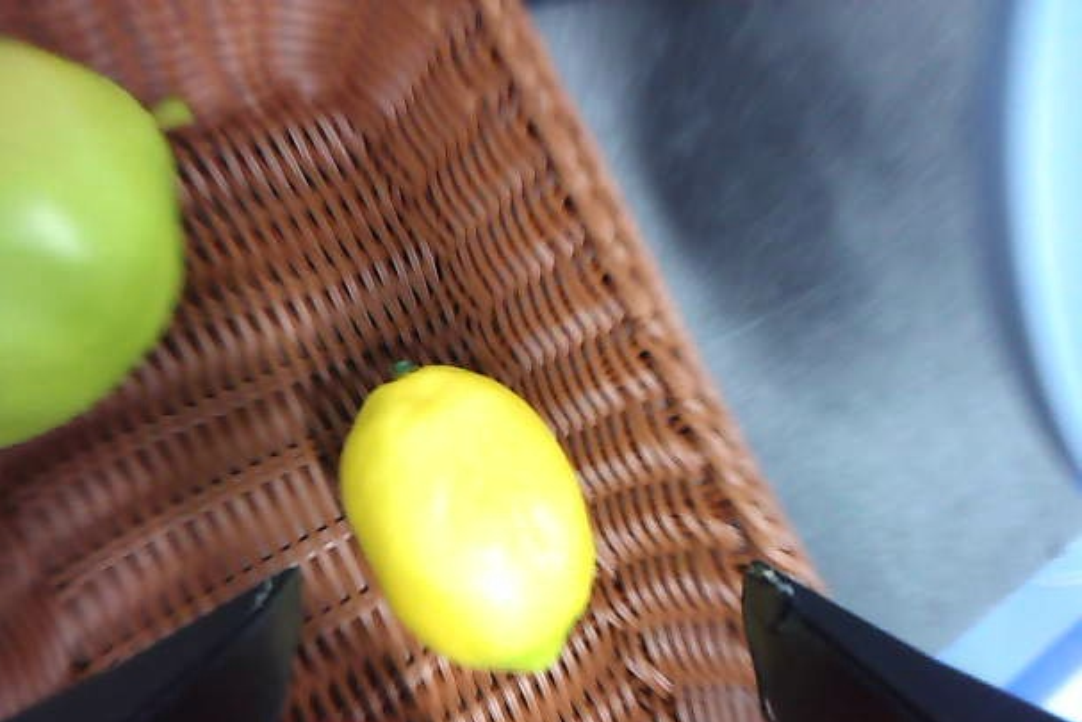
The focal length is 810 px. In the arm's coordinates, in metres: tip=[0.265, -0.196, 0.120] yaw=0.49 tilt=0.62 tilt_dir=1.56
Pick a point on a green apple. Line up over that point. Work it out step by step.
Green apple: pixel (61, 188)
Going straight down, the gripper lands at: (450, 587)
Gap right in the image ≈ -0.079 m
Gap up in the image ≈ 0.076 m
Image right, in the arm's axes = (cos(yaw), sin(yaw)) = (cos(0.49), sin(0.49)) = (0.882, 0.471)
Image up, in the arm's axes = (-sin(yaw), cos(yaw)) = (-0.471, 0.882)
Move = gap right × image right + gap up × image up = -0.079 × (0.882, 0.471) + 0.076 × (-0.471, 0.882) = (-0.105, 0.030) m
Target = tip + move = (0.265, -0.196) + (-0.105, 0.030) = (0.160, -0.166) m
Distance to move = √((-0.105)² + 0.030²) = 0.109 m
Lined up to begin with (within 0.02 m)? 0.109 ≥ 0.02, so no
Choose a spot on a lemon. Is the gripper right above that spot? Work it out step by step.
Lemon: pixel (462, 498)
Going straight down, the gripper lands at: (450, 587)
Gap right in the image ≈ 0.003 m
Gap up in the image ≈ 0.020 m
Image right, in the arm's axes = (cos(yaw), sin(yaw)) = (cos(0.49), sin(0.49)) = (0.882, 0.471)
Image up, in the arm's axes = (-sin(yaw), cos(yaw)) = (-0.471, 0.882)
Move = gap right × image right + gap up × image up = 0.003 × (0.882, 0.471) + 0.020 × (-0.471, 0.882) = (-0.007, 0.019) m
Target = tip + move = (0.265, -0.196) + (-0.007, 0.019) = (0.258, -0.177) m
Distance to move = √((-0.007)² + 0.019²) = 0.02025 m
Lined up (within 0.02 m)? 0.02025 ≥ 0.02, so no
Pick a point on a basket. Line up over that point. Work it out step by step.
Basket: pixel (398, 195)
Going straight down, the gripper lands at: (450, 587)
Gap right in the image ≈ -0.004 m
Gap up in the image ≈ 0.118 m
Image right, in the arm's axes = (cos(yaw), sin(yaw)) = (cos(0.49), sin(0.49)) = (0.882, 0.471)
Image up, in the arm's axes = (-sin(yaw), cos(yaw)) = (-0.471, 0.882)
Move = gap right × image right + gap up × image up = -0.004 × (0.882, 0.471) + 0.118 × (-0.471, 0.882) = (-0.059, 0.102) m
Target = tip + move = (0.265, -0.196) + (-0.059, 0.102) = (0.206, -0.094) m
Distance to move = √((-0.059)² + 0.102²) = 0.118 m
Lined up to begin with (within 0.02 m)? 0.118 ≥ 0.02, so no
